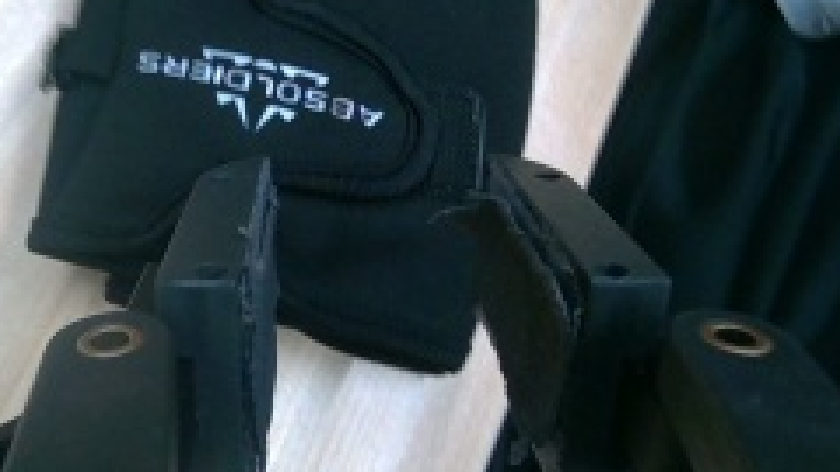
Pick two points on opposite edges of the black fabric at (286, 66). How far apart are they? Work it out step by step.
Physical size ≈ 11.5 cm
Opposite edges: (63, 37), (527, 99)
Size in pixels = √((527 - 63)² + (99 - 37)²) = 468 px
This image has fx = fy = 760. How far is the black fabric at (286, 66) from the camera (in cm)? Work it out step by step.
Distance = focal length × physical size / size in pixels = 760 × 11.5 / 468 = 18.7 cm
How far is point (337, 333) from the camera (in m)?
0.168
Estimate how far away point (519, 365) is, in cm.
9.6
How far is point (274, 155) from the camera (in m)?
0.164
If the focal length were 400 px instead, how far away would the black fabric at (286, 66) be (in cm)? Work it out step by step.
Distance = focal length × physical size / size in pixels = 400 × 11.5 / 468 = 9.8 cm
